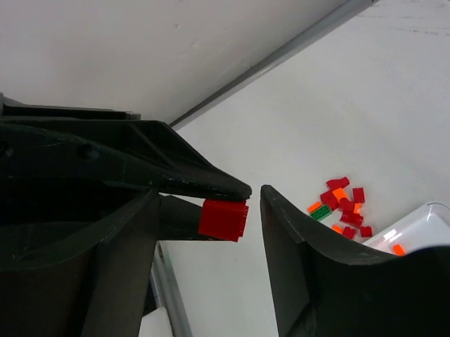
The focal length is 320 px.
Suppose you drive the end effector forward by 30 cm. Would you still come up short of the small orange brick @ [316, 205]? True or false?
False.

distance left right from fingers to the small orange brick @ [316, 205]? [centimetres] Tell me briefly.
Around 16.2 cm to the right.

